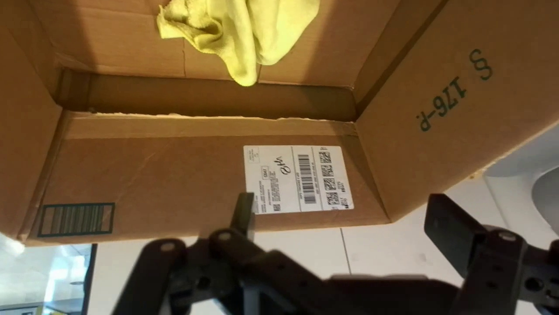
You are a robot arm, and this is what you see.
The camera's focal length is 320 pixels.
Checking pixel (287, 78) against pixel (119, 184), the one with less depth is pixel (119, 184).
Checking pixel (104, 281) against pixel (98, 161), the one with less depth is pixel (98, 161).
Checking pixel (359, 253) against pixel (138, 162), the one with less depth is pixel (138, 162).
